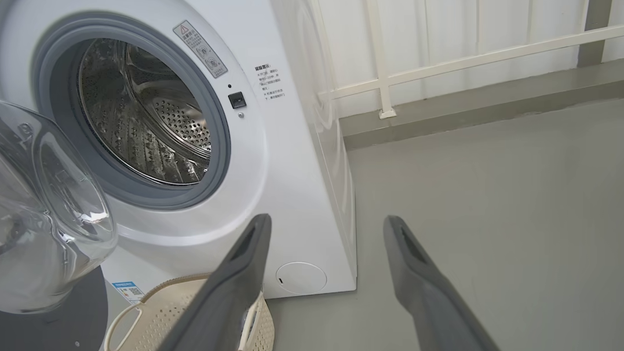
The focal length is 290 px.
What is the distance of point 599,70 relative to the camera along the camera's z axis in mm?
1005

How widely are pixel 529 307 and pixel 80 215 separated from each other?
683 mm

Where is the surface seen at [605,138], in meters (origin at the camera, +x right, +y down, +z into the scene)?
(0.839, -0.105, 0.772)

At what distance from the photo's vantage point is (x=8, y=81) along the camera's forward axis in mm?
428

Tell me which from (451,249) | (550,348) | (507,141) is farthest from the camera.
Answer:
(507,141)

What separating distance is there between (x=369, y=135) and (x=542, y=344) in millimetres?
829

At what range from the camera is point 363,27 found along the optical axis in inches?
41.40

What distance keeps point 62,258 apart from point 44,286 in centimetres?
3.2

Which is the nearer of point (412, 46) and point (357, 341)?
point (357, 341)

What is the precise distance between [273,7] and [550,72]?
4.204 feet

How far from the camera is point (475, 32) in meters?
1.01

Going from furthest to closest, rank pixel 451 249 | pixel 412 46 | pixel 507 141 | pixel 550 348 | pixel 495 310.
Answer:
pixel 412 46
pixel 507 141
pixel 451 249
pixel 495 310
pixel 550 348

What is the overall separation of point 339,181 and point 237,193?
208 mm

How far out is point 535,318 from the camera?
0.45 m

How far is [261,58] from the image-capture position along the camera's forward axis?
0.36 metres

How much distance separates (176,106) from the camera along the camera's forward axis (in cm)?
73.4

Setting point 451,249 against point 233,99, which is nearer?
point 233,99

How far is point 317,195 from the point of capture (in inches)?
18.09

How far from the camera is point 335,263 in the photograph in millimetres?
538

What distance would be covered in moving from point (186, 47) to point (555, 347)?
27.15 inches

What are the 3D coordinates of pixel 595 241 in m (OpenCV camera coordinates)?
(0.556, 0.129, 0.531)

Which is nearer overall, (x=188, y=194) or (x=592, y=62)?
(x=188, y=194)

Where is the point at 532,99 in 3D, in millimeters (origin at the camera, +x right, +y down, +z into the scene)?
(776, -268, 972)
